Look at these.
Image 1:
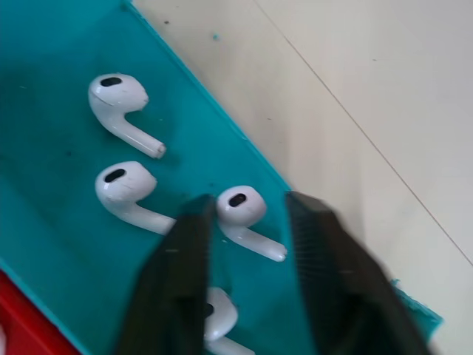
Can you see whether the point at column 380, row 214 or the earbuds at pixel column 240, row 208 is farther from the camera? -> the point at column 380, row 214
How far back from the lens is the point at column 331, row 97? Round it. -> 14cm
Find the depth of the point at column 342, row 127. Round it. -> 14cm
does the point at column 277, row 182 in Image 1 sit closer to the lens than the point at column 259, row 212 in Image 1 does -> no
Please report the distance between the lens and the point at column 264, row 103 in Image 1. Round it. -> 14cm
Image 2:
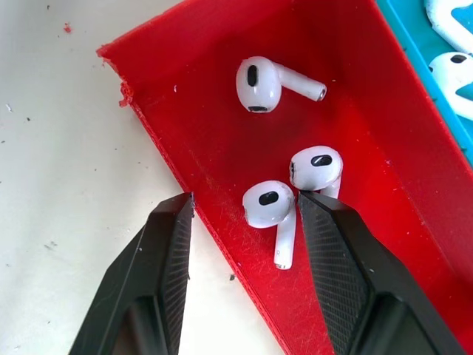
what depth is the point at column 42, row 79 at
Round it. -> 13cm
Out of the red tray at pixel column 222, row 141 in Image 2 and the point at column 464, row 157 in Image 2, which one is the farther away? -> the red tray at pixel column 222, row 141 in Image 2
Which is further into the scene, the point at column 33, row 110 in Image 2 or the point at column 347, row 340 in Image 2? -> the point at column 33, row 110 in Image 2
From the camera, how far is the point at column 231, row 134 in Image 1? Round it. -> 13cm
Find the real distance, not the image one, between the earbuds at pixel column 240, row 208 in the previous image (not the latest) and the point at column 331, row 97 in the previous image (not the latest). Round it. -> 8cm
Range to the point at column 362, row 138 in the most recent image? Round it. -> 13cm
